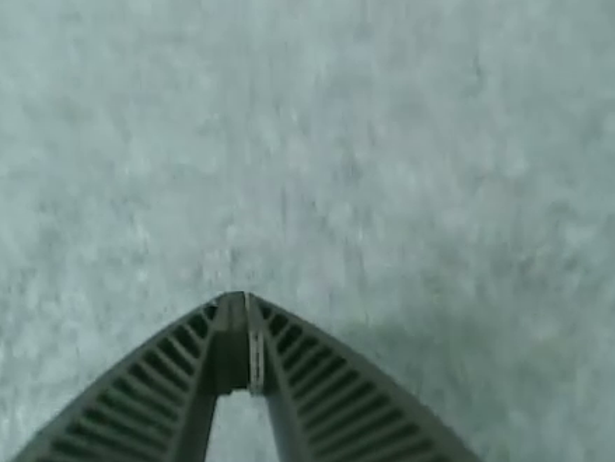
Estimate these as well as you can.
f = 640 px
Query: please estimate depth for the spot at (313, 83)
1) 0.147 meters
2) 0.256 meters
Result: 2) 0.256 meters
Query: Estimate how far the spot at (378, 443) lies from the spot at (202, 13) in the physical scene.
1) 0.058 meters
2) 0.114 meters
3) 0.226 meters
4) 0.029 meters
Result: 3) 0.226 meters
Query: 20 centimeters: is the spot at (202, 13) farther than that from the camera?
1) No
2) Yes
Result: 2) Yes
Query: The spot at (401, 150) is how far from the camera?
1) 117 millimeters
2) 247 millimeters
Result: 2) 247 millimeters
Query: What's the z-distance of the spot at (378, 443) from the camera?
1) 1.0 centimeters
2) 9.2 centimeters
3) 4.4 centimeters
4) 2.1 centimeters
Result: 2) 9.2 centimeters
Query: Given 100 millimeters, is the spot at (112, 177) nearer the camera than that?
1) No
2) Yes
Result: 1) No
